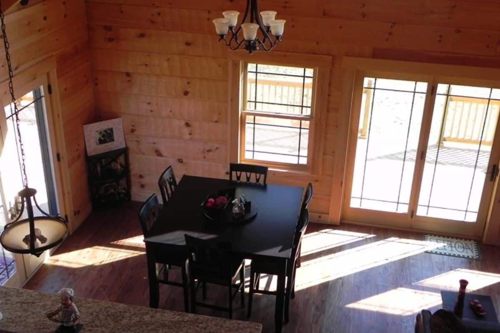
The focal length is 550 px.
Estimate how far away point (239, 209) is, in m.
4.930
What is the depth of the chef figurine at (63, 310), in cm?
283.0
